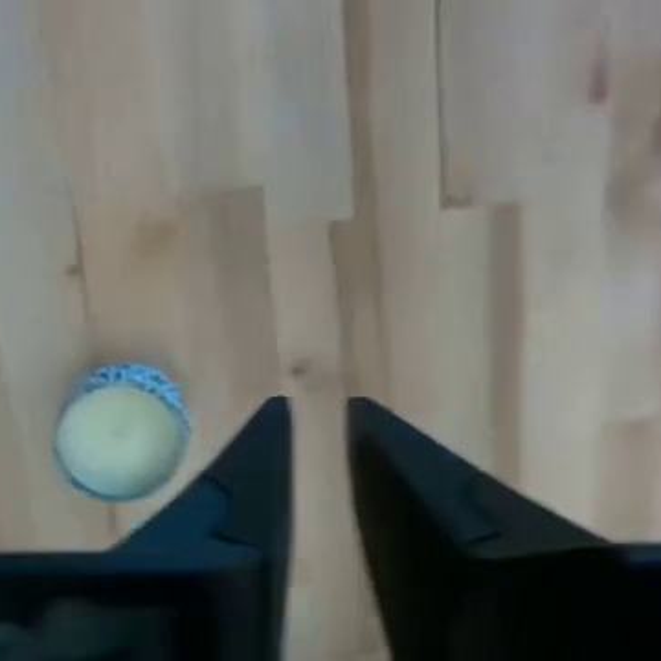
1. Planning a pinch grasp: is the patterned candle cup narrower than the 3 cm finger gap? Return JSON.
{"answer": false}
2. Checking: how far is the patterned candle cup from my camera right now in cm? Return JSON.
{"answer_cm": 30.0}
